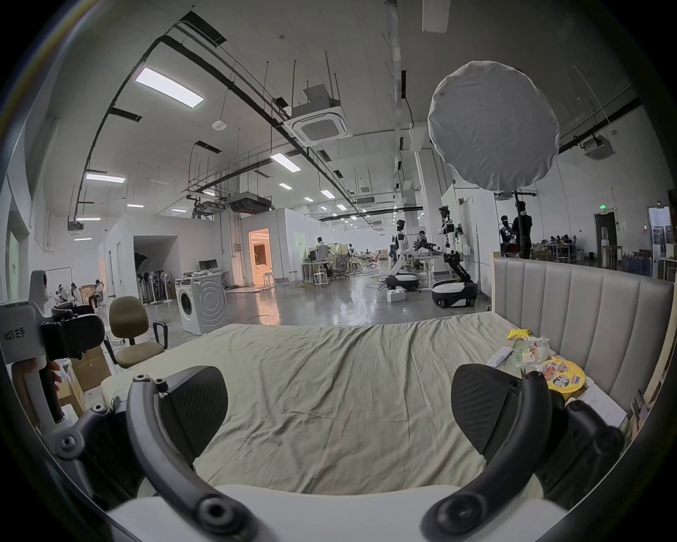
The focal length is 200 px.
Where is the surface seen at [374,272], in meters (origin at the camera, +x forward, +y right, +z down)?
(6.958, 1.276, 0.063)

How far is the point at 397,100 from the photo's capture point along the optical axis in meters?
3.323

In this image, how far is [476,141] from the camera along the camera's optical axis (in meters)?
0.826

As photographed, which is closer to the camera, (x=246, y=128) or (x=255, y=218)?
(x=246, y=128)

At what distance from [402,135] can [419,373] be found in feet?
24.575

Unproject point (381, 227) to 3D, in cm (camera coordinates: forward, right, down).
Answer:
(757.7, 166.3, -169.1)

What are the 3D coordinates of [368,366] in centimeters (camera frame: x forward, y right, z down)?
(74.6, 12.0, 38.4)

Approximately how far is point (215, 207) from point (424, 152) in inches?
312.78

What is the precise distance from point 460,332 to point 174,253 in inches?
329.11

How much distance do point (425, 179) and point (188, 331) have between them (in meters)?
7.041

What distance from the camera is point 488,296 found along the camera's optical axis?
265.6 cm

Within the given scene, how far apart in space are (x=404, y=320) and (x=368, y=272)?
466.4 centimetres

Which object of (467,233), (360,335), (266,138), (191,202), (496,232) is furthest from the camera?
(191,202)

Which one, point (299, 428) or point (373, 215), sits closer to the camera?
point (299, 428)

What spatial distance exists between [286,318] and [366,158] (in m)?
7.283

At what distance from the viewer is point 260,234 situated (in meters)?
7.881

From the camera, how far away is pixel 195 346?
0.998m

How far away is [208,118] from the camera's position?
12.368 ft

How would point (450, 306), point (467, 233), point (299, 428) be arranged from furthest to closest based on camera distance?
point (467, 233) → point (450, 306) → point (299, 428)

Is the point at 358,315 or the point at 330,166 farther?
the point at 330,166

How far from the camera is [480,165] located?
92.7cm

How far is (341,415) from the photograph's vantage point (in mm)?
481

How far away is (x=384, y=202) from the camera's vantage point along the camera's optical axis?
7.843 m
